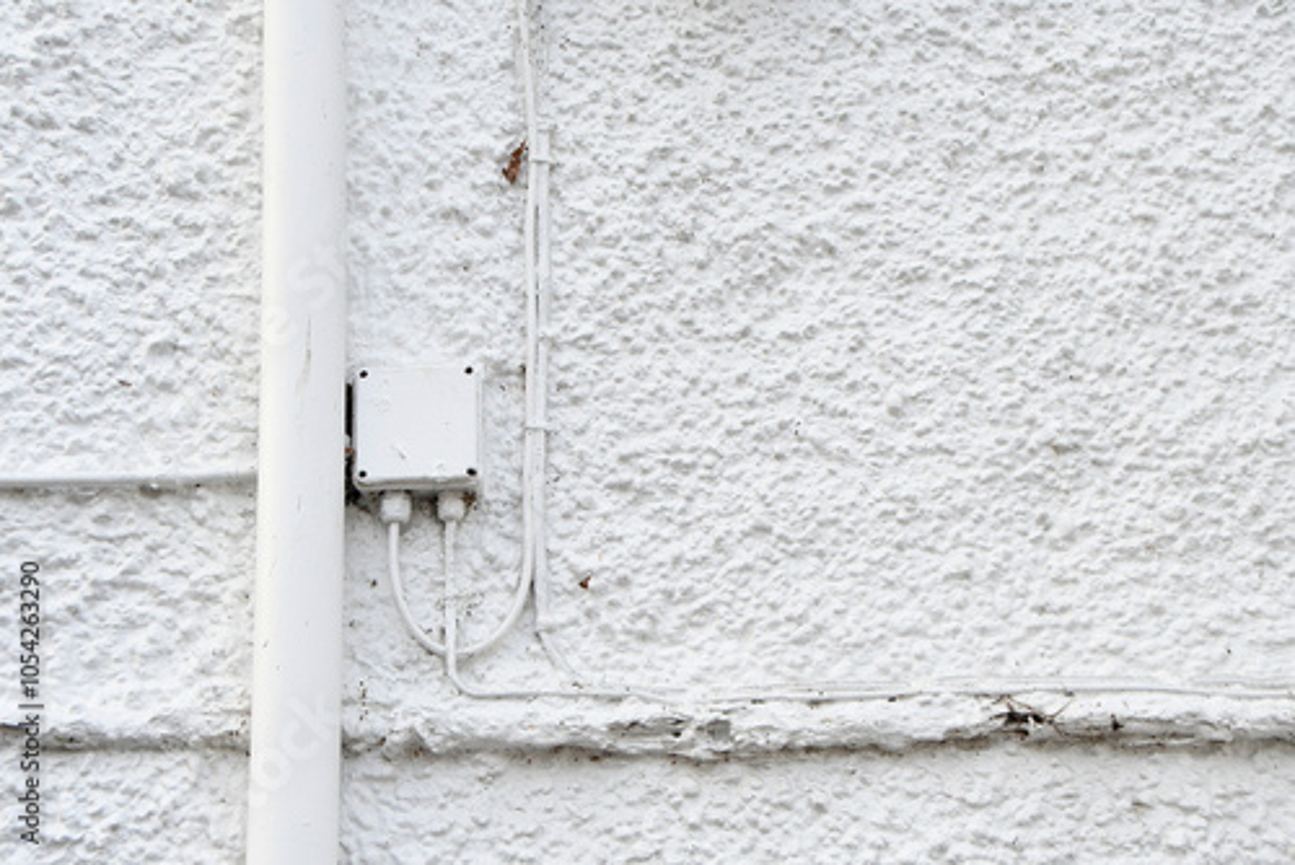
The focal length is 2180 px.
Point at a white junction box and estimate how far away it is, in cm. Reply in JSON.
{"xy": [418, 428], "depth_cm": 149.7}
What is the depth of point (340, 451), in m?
1.474
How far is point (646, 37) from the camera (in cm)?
159.6
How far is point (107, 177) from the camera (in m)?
1.539
